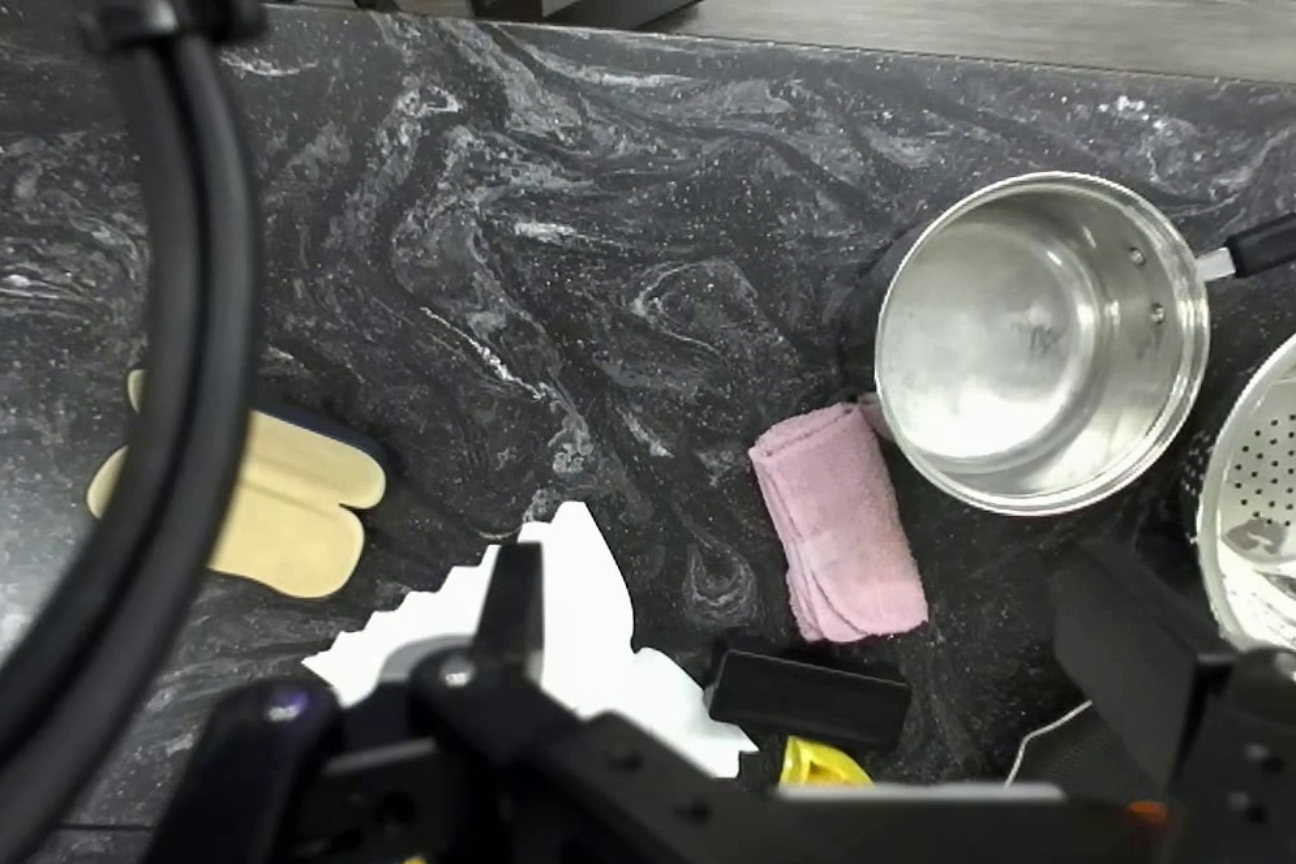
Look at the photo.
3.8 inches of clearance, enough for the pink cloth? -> yes
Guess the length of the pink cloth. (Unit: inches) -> 6 inches
